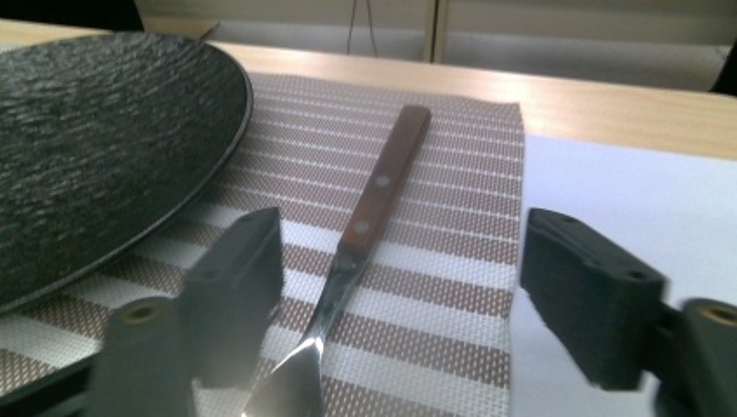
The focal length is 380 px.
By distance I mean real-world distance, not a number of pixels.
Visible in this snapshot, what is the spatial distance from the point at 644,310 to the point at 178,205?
0.140 meters

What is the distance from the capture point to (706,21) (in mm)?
1020

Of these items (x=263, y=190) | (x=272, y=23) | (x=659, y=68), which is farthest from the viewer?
(x=272, y=23)

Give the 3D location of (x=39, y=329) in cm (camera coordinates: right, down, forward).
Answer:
(-11.5, 4.3, 13.2)

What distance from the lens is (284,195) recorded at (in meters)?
0.172

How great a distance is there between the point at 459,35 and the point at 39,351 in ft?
4.336

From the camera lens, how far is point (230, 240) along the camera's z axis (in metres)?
0.083

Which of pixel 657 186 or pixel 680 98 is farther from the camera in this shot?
pixel 680 98

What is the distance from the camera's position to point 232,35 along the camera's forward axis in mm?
1334

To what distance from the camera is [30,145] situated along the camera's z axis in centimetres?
19.2

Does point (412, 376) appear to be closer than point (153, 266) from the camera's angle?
Yes

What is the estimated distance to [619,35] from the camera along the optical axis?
1.101 metres

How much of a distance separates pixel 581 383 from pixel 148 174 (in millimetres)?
184

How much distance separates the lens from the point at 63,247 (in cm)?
13.7

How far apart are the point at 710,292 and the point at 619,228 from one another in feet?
0.112

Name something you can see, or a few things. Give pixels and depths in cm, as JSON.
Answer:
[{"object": "fork", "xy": [374, 200], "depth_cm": 15.7}]

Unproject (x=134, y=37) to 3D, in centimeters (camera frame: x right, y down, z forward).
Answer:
(-14.7, -10.8, 23.7)

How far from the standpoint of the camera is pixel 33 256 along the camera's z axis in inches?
5.36
